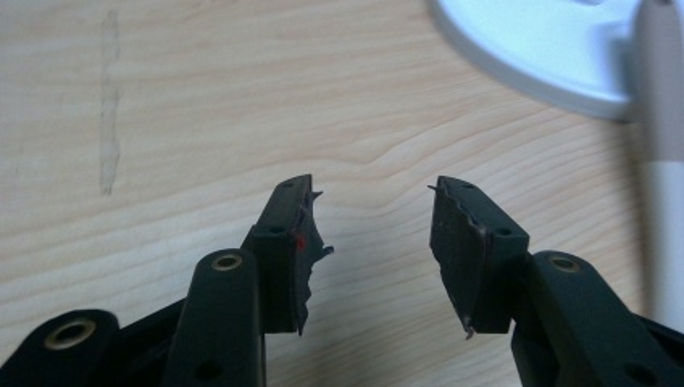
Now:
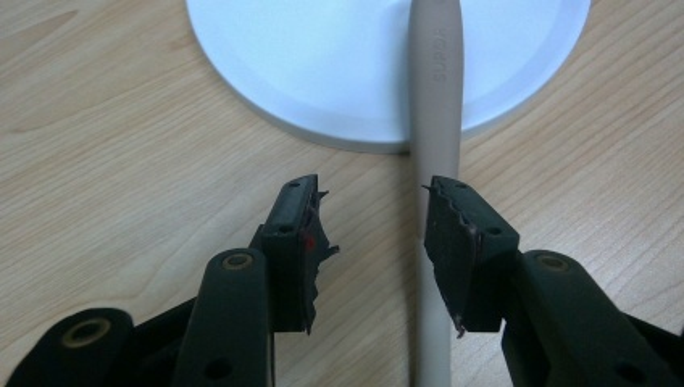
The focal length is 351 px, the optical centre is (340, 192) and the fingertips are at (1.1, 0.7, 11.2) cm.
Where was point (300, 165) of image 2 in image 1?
[515, 109]
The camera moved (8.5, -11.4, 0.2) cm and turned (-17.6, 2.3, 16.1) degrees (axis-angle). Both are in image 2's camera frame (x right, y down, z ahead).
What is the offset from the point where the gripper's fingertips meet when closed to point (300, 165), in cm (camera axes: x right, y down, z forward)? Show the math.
Same point in image 1: (515, 109)
Lens distortion: small
Corrected for the turn = (515, 109) rotated by (17.6, -2.3, -16.1) degrees = (473, -67)
Disparity in y = -67 − 165 = -232 px
Pixels from centre = -67 − 192 = -259 px
Depth = (focal length × move down − pixels from centre × move ahead) / disparity = (351 × (-11.4) − (-259) × 0.2) / (-232) = (-4001.4 − (-51.8)) / (-232) = -3949.6 / (-232) = 17.0 cm
Right of the camera = (x − centre x) × depth / focal length = (300 − 340) × 17.0 / 351 = -1.9 cm
Down from the camera = (y − centre y) × depth / focal length = (165 − 192) × 17.0 / 351 = -1.3 cm
From the fingertips = (right, down, depth) − fingertips = (-1.9, -1.3, 17.0) − (1.1, 0.7, 11.2) = (-3.0, -2.0, 5.8) cm
Would closing now pinch that exact spot? no
